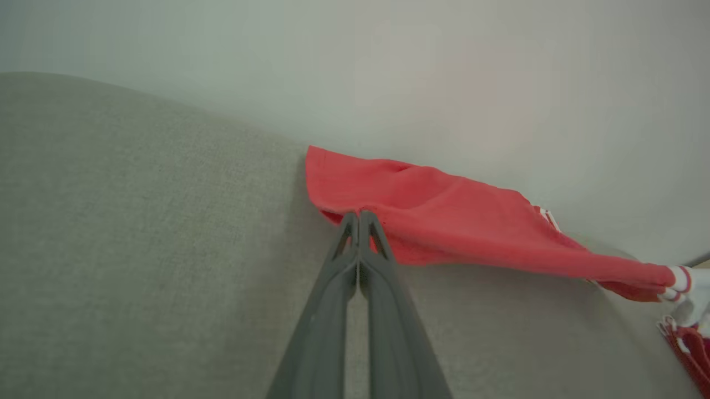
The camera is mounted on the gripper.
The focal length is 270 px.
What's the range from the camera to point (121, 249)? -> 14.4 cm
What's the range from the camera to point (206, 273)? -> 15.2 cm
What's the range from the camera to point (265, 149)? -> 25.2 cm
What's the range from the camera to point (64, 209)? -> 14.7 cm
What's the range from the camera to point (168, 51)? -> 35.1 cm
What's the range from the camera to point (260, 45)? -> 35.3 cm
